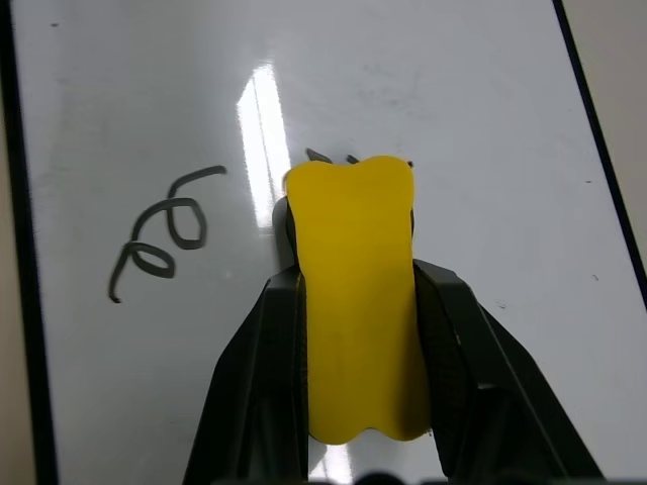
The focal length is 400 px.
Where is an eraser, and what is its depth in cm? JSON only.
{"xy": [354, 304], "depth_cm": 8.7}
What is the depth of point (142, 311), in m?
0.10
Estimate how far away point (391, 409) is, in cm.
8.2
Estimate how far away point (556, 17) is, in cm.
14.9
